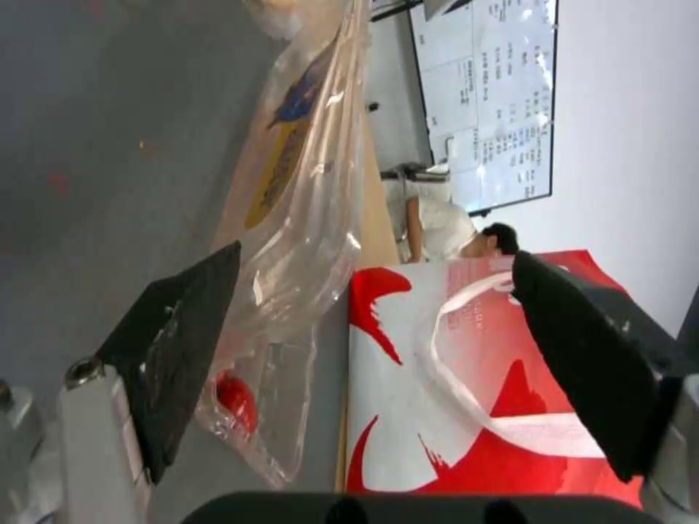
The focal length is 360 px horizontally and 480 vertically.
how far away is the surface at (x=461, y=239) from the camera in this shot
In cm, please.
229.8

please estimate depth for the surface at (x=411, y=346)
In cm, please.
38.1

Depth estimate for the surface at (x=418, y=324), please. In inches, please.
15.4

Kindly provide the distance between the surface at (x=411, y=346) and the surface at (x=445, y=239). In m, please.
2.012

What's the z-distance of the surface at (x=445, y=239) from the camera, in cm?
230.1

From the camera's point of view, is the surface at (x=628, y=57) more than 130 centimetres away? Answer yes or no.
Yes.

